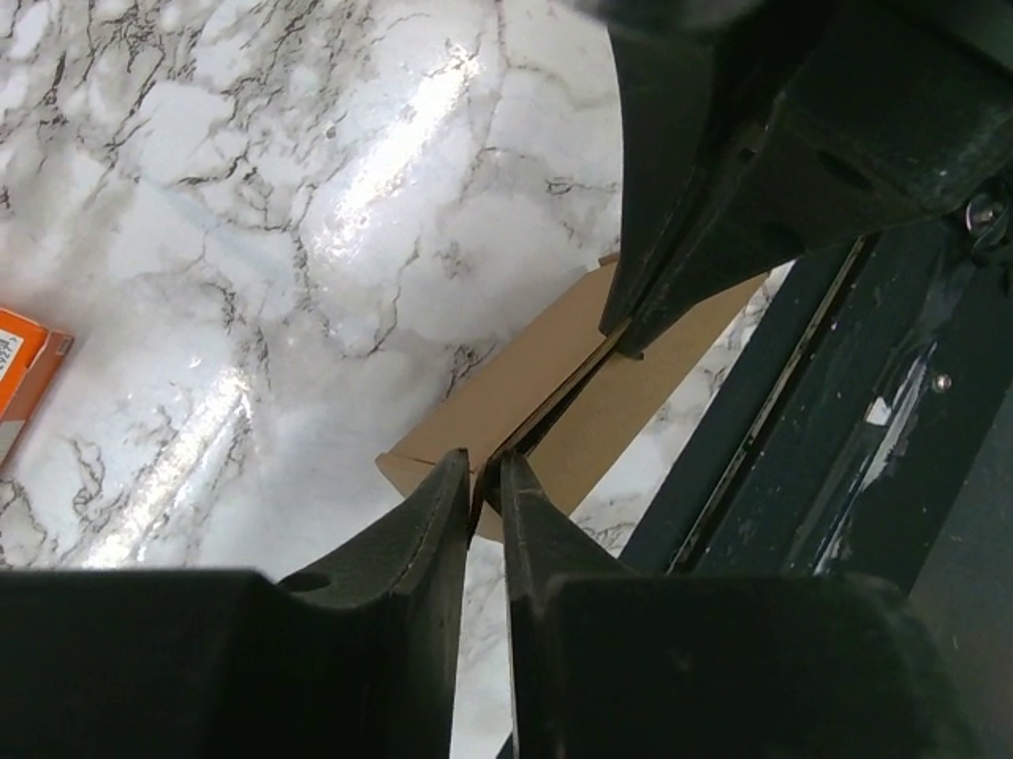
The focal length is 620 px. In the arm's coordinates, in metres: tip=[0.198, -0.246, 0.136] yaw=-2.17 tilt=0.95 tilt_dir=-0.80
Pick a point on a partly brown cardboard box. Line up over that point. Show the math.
Partly brown cardboard box: at (486, 418)
Spot straight below the gripper: (476, 462)
Error right in the image ≈ 0.008 m
Error up in the image ≈ 0.011 m
Image right, in the arm's axes = (cos(yaw), sin(yaw)) = (cos(-2.17), sin(-2.17)) = (-0.564, -0.826)
Image up, in the arm's axes = (-sin(yaw), cos(yaw)) = (0.826, -0.564)
Move = error right × image right + error up × image up = 0.008 × (-0.564, -0.826) + 0.011 × (0.826, -0.564) = (0.005, -0.013) m
Target = tip + move = (0.198, -0.246) + (0.005, -0.013) = (0.203, -0.259) m
Distance to move = √(0.005² + (-0.013)²) = 0.014 m
Lined up before moving (within 0.02 m)? 0.014 < 0.02, so yes
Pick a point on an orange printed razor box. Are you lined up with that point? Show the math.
Orange printed razor box: at (34, 351)
Spot straight below the gripper: (476, 462)
Error right in the image ≈ -0.133 m
Error up in the image ≈ 0.034 m
Image right, in the arm's axes = (cos(yaw), sin(yaw)) = (cos(-2.17), sin(-2.17)) = (-0.564, -0.826)
Image up, in the arm's axes = (-sin(yaw), cos(yaw)) = (0.826, -0.564)
Move = error right × image right + error up × image up = -0.133 × (-0.564, -0.826) + 0.034 × (0.826, -0.564) = (0.103, 0.091) m
Target = tip + move = (0.198, -0.246) + (0.103, 0.091) = (0.301, -0.155) m
Distance to move = √(0.103² + 0.091²) = 0.137 m
Lined up (within 0.02 m)? 0.137 ≥ 0.02, so no
